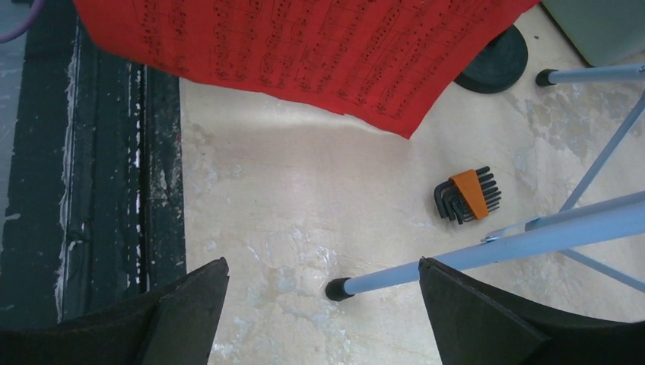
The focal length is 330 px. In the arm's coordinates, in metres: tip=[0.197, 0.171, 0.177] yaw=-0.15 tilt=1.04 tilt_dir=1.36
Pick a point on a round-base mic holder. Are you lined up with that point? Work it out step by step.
Round-base mic holder: pixel (494, 71)
Where the gripper would land if lowered vertically: (306, 278)
Gap right in the picture: about 0.208 m
Gap up in the picture: about 0.224 m
Picture right, in the arm's axes = (cos(yaw), sin(yaw)) = (cos(-0.15), sin(-0.15)) = (0.989, -0.149)
Picture up, in the arm's axes = (-sin(yaw), cos(yaw)) = (0.149, 0.989)
Move = gap right * picture right + gap up * picture up = 0.208 * (0.989, -0.149) + 0.224 * (0.149, 0.989) = (0.239, 0.191) m
Goal = tip + move = (0.197, 0.171) + (0.239, 0.191) = (0.436, 0.362) m
Length of the move = sqrt(0.239^2 + 0.191^2) = 0.306 m
Lined up (within 0.02 m)? 0.306 >= 0.02, so no
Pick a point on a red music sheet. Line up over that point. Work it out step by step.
Red music sheet: pixel (363, 58)
Where the gripper would land if lowered vertically: (306, 278)
Gap right in the picture: about 0.040 m
Gap up in the picture: about 0.167 m
Picture right, in the arm's axes = (cos(yaw), sin(yaw)) = (cos(-0.15), sin(-0.15)) = (0.989, -0.149)
Picture up, in the arm's axes = (-sin(yaw), cos(yaw)) = (0.149, 0.989)
Move = gap right * picture right + gap up * picture up = 0.040 * (0.989, -0.149) + 0.167 * (0.149, 0.989) = (0.064, 0.159) m
Goal = tip + move = (0.197, 0.171) + (0.064, 0.159) = (0.261, 0.330) m
Length of the move = sqrt(0.064^2 + 0.159^2) = 0.171 m
Lined up before the move (within 0.02 m)? 0.171 >= 0.02, so no
